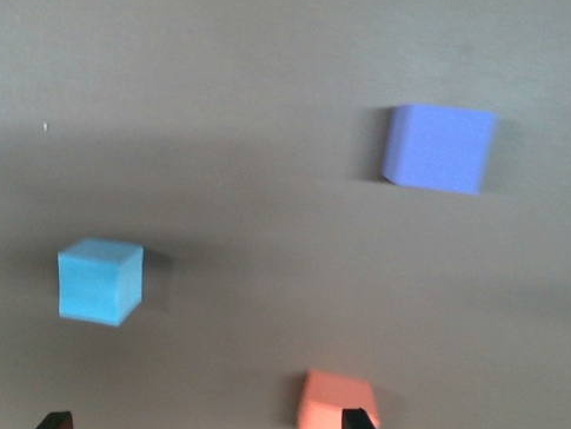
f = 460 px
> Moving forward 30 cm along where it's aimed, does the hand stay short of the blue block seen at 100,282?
nope
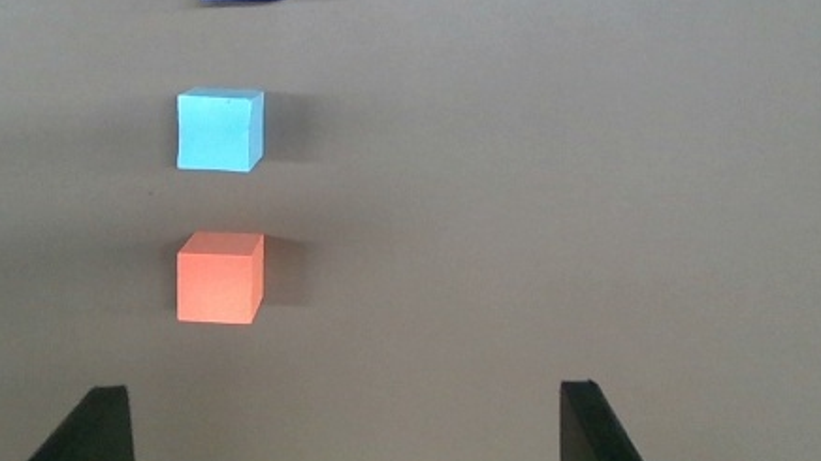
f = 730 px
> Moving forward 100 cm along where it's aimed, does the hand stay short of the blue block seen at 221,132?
nope
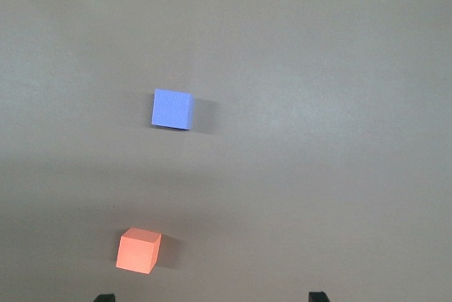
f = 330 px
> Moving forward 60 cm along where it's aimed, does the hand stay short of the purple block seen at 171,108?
nope
